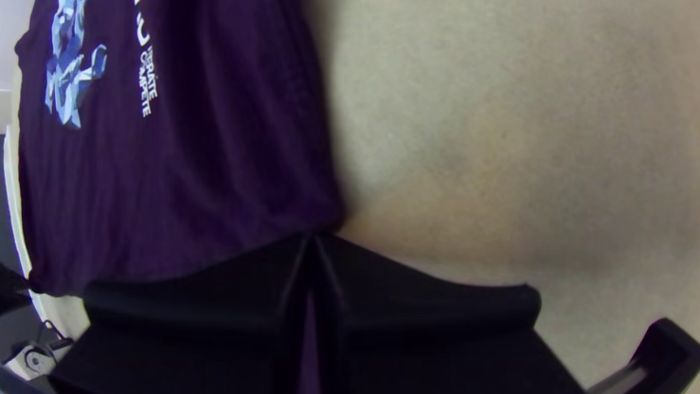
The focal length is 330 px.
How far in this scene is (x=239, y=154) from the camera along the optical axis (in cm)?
11.9

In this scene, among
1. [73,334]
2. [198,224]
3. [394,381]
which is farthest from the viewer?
[73,334]

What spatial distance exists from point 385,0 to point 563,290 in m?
0.11

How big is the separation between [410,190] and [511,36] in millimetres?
58

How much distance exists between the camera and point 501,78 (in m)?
0.09

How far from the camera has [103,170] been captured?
7.05 inches

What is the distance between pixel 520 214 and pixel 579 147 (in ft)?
0.09

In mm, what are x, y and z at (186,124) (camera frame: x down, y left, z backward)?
(-31, 72, -127)

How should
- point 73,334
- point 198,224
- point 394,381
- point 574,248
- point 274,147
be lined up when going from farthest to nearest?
point 73,334, point 198,224, point 274,147, point 574,248, point 394,381

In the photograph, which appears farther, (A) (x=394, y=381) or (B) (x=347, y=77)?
(B) (x=347, y=77)

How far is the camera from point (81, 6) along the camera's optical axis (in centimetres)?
18.2

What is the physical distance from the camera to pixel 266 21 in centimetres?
10.4

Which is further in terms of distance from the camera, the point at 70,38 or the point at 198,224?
the point at 70,38

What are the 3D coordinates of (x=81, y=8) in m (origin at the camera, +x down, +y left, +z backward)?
(-0.165, 0.243, -0.182)

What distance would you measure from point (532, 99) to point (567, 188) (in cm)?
2.9

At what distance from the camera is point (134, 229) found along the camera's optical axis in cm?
17.1

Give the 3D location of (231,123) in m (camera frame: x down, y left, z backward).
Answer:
(-0.028, 0.046, -0.118)

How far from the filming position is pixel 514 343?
0.04 metres

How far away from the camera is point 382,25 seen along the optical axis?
9.6cm

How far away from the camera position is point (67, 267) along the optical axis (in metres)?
0.26

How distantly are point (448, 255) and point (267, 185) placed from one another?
0.07 m

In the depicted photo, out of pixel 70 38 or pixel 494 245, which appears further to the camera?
pixel 70 38

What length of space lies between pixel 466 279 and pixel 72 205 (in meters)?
0.32
